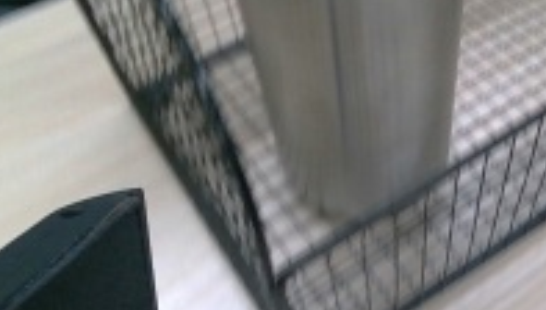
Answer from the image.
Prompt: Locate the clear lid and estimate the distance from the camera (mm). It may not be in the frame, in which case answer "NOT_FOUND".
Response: NOT_FOUND

Prompt: Depth check: is pixel (223, 51) in front of the tumbler @ (350, 42) from the camera's point of view? It may not be in the frame, in which case answer "NOT_FOUND".
Response: No

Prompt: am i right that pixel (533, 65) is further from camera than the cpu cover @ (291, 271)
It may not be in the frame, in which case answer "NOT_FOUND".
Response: NOT_FOUND

